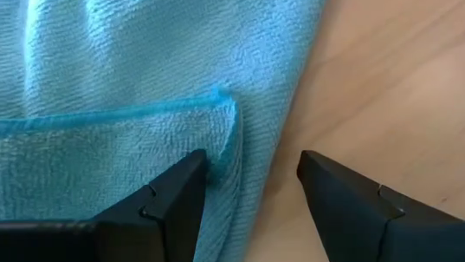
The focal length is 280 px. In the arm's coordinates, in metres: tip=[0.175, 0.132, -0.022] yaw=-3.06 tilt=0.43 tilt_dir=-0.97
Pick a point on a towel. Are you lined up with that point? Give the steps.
Towel: pixel (131, 55)
Where the gripper would land: (260, 163)
Offset right in the image ≈ -0.052 m
Offset up in the image ≈ 0.043 m
Image right, in the arm's axes = (cos(yaw), sin(yaw)) = (cos(-3.06), sin(-3.06)) = (-0.997, -0.082)
Image up, in the arm's axes = (-sin(yaw), cos(yaw)) = (0.082, -0.997)
Move = offset right × image right + offset up × image up = -0.052 × (-0.997, -0.082) + 0.043 × (0.082, -0.997) = (0.055, -0.039) m
New position = tip + move = (0.175, 0.132) + (0.055, -0.039) = (0.230, 0.093) m
Length of the move = √(0.055² + (-0.039)²) = 0.067 m
Lined up (within 0.02 m)? 0.067 ≥ 0.02, so no
